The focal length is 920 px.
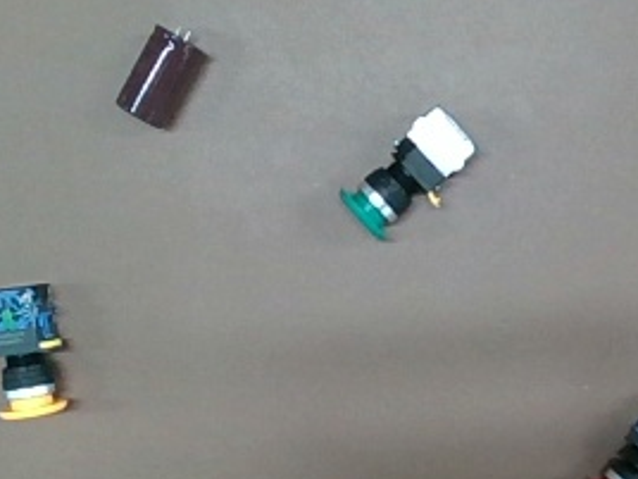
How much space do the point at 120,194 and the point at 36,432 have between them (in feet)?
0.522

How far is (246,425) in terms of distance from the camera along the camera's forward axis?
1.874 ft

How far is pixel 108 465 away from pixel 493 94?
1.078 feet

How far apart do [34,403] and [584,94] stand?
0.370 m

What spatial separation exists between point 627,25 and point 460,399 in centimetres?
24.0

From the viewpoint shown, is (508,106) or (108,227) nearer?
(508,106)

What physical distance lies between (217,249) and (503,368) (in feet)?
0.613

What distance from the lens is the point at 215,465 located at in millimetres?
575

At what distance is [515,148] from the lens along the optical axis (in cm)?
53.9

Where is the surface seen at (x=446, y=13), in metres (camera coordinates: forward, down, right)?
(0.539, -0.130, 0.074)

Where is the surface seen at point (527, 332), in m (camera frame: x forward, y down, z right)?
(0.545, 0.056, 0.126)

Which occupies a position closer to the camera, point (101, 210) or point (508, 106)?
point (508, 106)

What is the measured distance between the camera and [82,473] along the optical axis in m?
0.587

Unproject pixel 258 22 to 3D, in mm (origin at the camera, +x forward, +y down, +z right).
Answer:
(554, -124, -34)

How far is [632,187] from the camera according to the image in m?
0.531

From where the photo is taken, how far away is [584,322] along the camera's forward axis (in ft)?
1.772

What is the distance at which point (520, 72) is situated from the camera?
1.759 feet

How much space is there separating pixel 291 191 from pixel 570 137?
16.7cm

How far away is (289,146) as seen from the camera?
0.556m

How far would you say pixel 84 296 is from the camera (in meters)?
0.579
